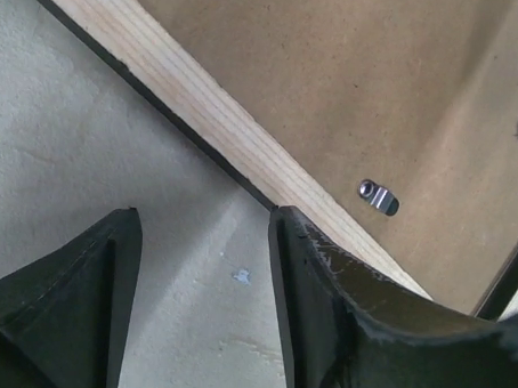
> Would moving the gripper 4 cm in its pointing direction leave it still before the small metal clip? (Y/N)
N
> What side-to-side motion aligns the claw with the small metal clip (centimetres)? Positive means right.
6.0
